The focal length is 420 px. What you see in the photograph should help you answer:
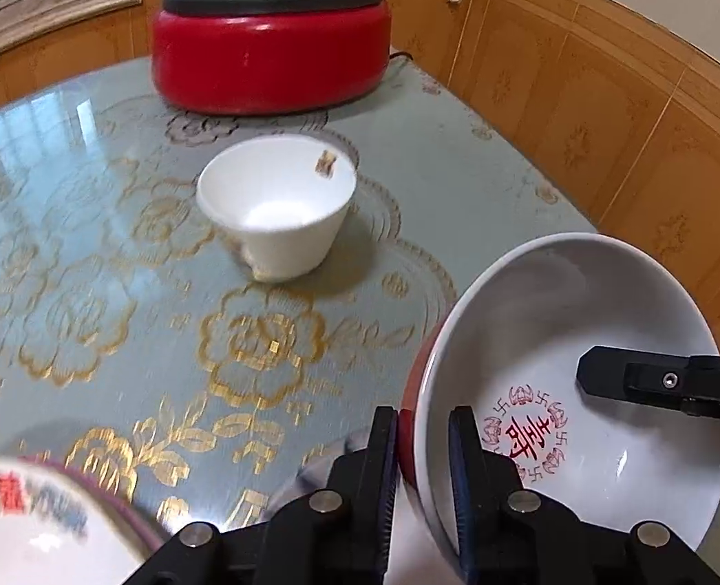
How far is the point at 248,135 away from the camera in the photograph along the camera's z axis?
42.8 cm

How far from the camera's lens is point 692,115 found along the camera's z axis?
72.8 cm

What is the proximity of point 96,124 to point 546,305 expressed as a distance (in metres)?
0.552

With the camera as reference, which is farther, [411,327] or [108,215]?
[108,215]

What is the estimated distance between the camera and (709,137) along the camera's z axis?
27.82 inches

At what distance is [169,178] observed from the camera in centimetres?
37.1

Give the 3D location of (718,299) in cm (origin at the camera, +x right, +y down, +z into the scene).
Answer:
(91.2, 1.0, 79.7)

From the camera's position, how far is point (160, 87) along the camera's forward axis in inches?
16.89

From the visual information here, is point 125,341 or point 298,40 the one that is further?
point 298,40

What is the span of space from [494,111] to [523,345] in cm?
152.9

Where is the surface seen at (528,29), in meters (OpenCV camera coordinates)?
(0.519, -0.877, 1.115)

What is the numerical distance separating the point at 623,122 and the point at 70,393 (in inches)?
50.21

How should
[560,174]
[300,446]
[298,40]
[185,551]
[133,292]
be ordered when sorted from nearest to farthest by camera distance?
[185,551], [300,446], [133,292], [298,40], [560,174]

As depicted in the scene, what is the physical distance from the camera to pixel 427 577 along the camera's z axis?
187 millimetres

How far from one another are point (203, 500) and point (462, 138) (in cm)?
45.0

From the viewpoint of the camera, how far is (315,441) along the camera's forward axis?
234 millimetres

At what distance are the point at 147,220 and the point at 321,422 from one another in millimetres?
233

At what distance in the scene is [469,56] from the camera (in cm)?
142.6

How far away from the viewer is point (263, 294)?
29.6 cm

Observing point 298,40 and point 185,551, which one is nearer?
point 185,551

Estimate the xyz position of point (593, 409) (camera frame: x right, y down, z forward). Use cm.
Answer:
(8.4, 4.3, 13.2)

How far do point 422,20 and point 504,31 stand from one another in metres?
0.310

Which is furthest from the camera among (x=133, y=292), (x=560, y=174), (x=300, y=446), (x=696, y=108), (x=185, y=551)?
(x=560, y=174)
